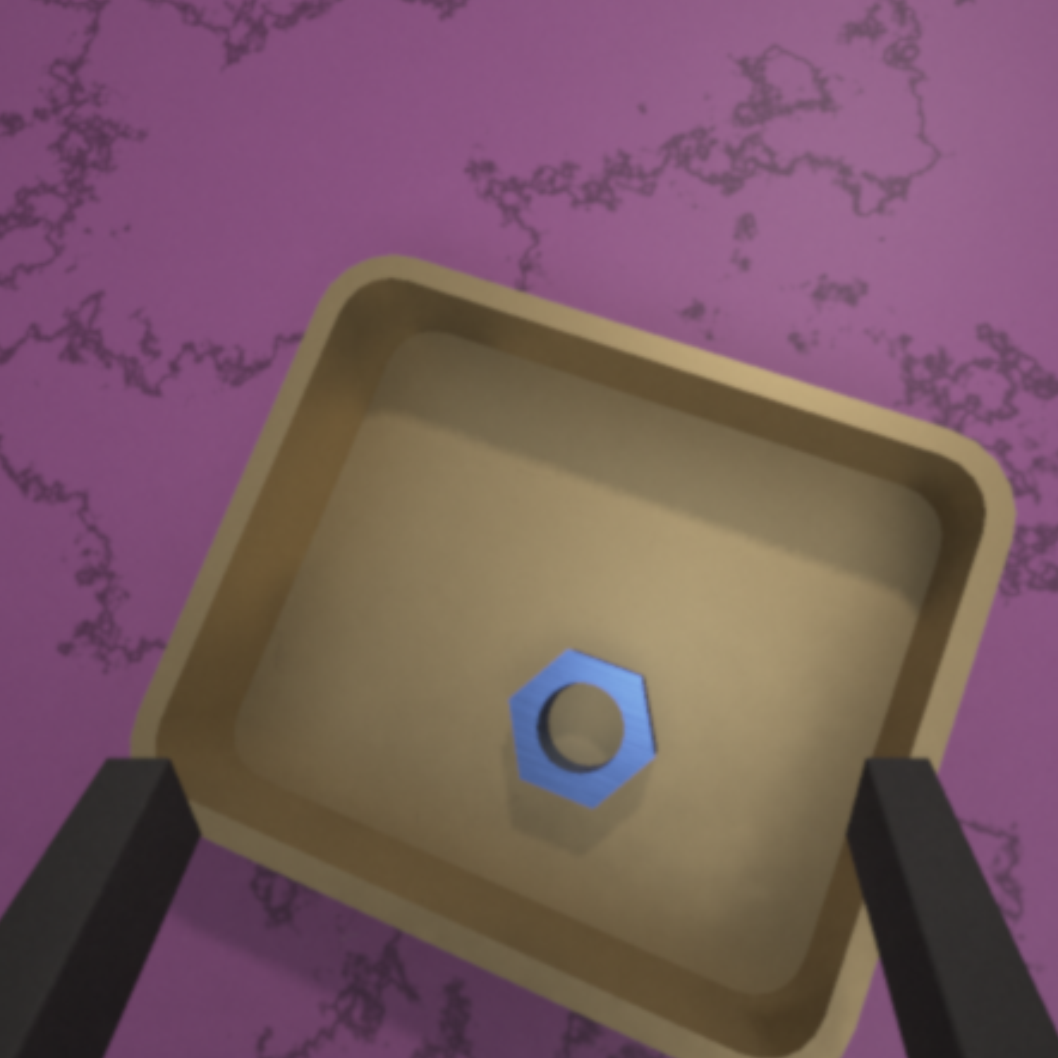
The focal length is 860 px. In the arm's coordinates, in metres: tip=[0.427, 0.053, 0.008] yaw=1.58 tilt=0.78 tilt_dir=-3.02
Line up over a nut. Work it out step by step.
Nut: pixel (546, 755)
Spot straight below the gripper: (584, 750)
Error right in the picture ≈ -0.005 m
Error up in the picture ≈ 0.000 m
Picture right, in the arm's axes = (cos(yaw), sin(yaw)) = (cos(1.58), sin(1.58)) = (-0.009, 1.000)
Picture up, in the arm's axes = (-sin(yaw), cos(yaw)) = (-1.000, -0.009)
Move = error right × picture right + error up × picture up = -0.005 × (-0.009, 1.000) + 0.000 × (-1.000, -0.009) = (0.000, -0.005) m
Target = tip + move = (0.427, 0.053) + (0.000, -0.005) = (0.427, 0.048) m
Length of the move = √(0.000² + (-0.005)²) = 0.005 m
Lined up before the move (within 0.02 m)? 0.005 < 0.02, so yes
